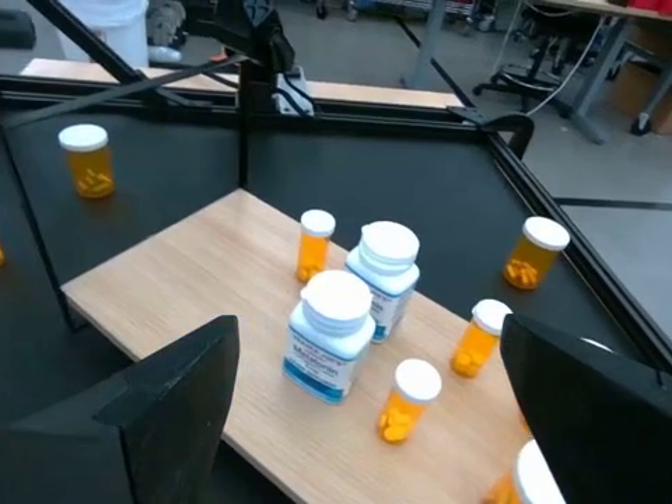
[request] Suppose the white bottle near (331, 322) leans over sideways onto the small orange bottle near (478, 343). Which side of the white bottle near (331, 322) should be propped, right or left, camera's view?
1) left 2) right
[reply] 2
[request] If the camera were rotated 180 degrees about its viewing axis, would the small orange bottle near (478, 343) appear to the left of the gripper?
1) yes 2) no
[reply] 1
